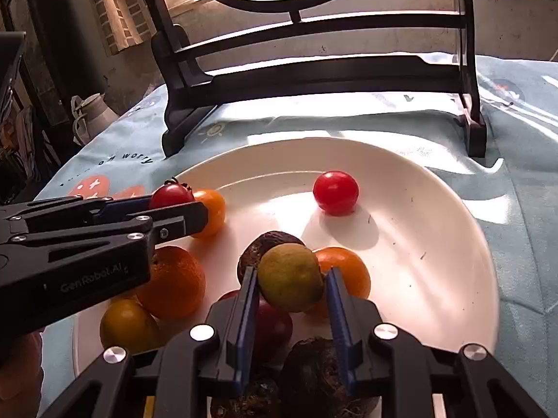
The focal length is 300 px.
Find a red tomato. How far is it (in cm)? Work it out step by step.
Location: (335, 189)
Opposite edges: (314, 185), (356, 200)
Size in pixels = √((356 - 314)² + (200 - 185)²) = 45 px
True size ≈ 3.0 cm
Depth = focal length × true size / size in pixels = 300 × 3.0 / 45 = 20.0 cm
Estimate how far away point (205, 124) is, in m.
0.377
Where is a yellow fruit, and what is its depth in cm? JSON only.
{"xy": [127, 327], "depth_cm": 13.5}
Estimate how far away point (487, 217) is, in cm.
17.7
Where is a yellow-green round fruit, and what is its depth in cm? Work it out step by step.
Location: (289, 270)
Opposite edges: (279, 245), (299, 311)
Size in pixels = √((299 - 279)² + (311 - 245)²) = 69 px
True size ≈ 2.9 cm
Depth = focal length × true size / size in pixels = 300 × 2.9 / 69 = 12.6 cm
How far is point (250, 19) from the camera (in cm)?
85.1
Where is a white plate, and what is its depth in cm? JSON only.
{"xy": [415, 235], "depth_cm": 17.5}
